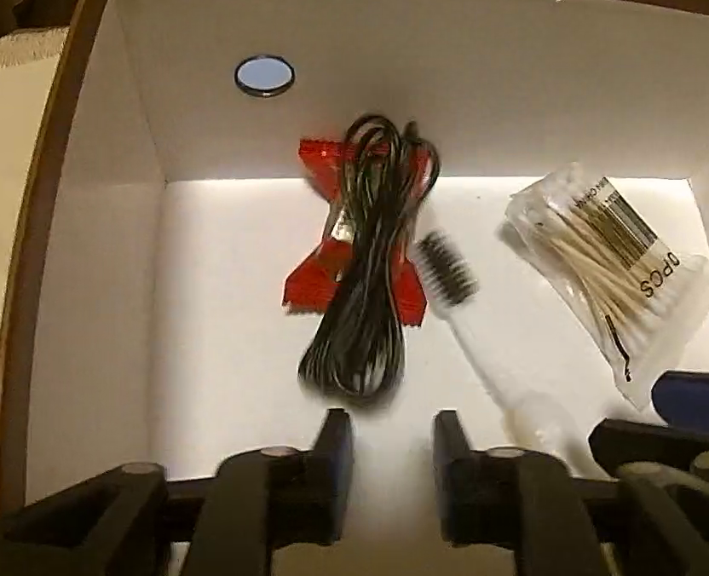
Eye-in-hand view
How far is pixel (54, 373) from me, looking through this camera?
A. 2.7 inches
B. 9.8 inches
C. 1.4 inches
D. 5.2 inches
D
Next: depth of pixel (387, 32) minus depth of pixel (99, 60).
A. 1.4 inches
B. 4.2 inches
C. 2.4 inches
A
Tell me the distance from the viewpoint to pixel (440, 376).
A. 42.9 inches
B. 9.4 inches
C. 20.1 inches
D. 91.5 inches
B
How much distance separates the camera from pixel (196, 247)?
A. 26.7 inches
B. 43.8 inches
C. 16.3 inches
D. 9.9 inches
D
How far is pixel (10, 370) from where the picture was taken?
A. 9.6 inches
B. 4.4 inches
B
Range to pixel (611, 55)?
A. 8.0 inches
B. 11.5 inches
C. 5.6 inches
A
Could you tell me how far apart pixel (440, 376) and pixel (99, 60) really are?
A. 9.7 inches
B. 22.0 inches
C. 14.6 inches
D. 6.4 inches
D
